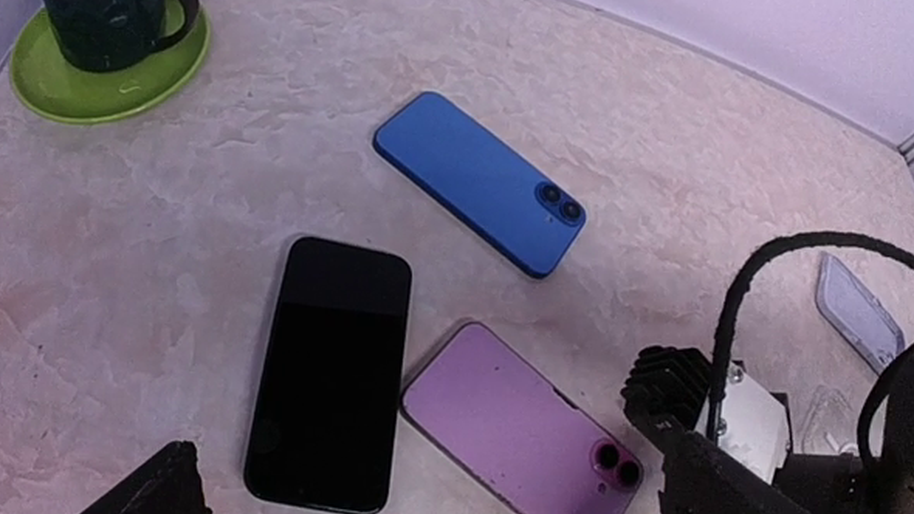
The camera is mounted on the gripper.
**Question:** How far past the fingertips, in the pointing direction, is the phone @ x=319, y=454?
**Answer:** About 4.2 inches.

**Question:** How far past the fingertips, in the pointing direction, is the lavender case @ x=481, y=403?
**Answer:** About 5.8 inches.

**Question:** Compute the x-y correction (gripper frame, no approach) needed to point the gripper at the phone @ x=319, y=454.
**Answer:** Left: 2.1 inches and down: 5.2 inches.

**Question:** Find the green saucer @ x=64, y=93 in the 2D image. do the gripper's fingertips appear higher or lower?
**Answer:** Lower.

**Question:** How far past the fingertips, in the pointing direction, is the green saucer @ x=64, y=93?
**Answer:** About 9.9 inches.

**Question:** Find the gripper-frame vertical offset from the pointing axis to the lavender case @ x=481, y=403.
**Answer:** Down: 5.5 inches.

